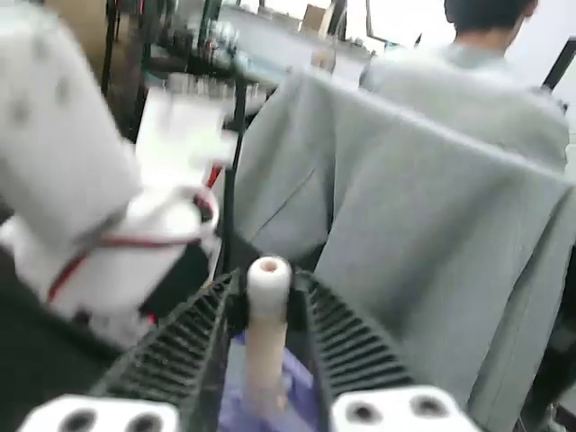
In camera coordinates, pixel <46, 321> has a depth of 0.36 m.
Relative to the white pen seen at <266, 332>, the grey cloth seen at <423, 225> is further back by 0.40 m.
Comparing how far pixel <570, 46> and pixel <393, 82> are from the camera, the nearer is pixel <393, 82>.
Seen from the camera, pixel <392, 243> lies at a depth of 0.55 m.
